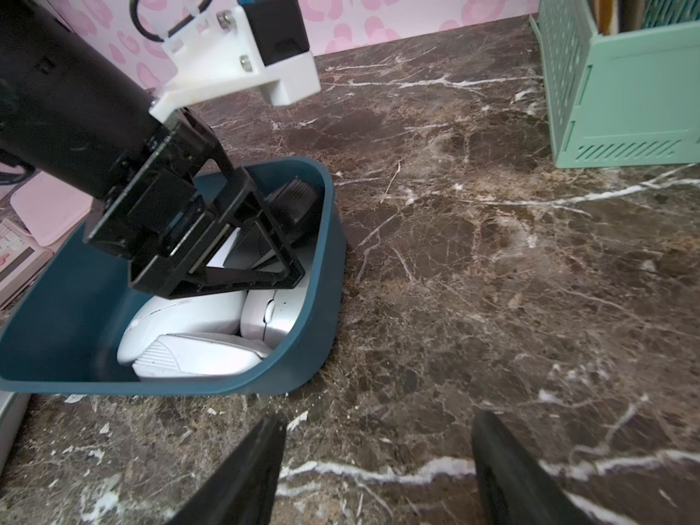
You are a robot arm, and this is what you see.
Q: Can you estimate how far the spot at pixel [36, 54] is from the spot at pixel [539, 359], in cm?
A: It comes to 26.6 cm.
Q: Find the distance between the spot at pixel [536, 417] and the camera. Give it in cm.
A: Approximately 15.3 cm.
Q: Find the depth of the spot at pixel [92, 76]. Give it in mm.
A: It's 132 mm away.
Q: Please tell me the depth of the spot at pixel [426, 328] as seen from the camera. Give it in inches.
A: Looks like 7.8 in.
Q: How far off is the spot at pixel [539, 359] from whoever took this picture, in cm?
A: It's 16.7 cm away.
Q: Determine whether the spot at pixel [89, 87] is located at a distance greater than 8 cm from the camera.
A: yes
